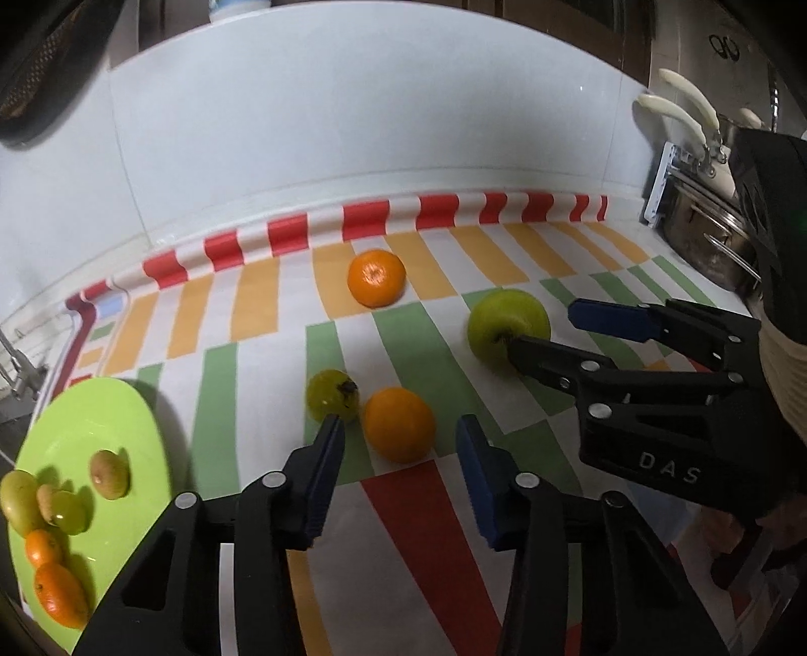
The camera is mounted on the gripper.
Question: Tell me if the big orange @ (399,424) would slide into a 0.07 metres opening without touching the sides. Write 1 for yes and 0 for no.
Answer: 1

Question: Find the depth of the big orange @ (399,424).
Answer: Approx. 131 millimetres.

